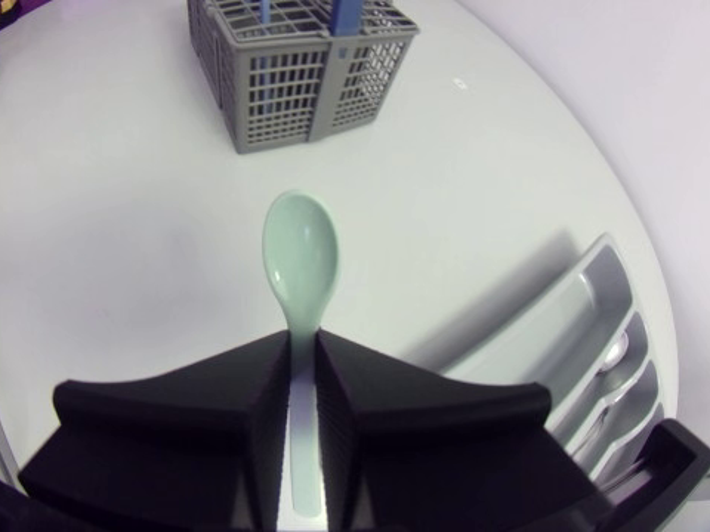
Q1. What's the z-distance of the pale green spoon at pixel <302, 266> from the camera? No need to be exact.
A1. Estimated at 0.10 metres.

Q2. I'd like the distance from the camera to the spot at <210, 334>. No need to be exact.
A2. The depth is 0.21 metres.

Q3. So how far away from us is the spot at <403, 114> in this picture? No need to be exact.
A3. Close to 0.33 metres.

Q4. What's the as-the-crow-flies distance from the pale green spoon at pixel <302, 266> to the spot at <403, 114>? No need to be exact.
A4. Somewhere around 0.29 metres.

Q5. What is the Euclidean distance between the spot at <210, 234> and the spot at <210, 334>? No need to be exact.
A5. Around 0.08 metres, point to point.

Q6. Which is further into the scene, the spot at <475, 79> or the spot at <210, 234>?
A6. The spot at <475, 79> is farther.

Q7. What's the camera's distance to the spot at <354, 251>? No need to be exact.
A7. The spot at <354, 251> sits about 0.26 metres away.

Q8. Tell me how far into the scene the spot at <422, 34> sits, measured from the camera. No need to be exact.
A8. The camera is 0.42 metres from the spot at <422, 34>.

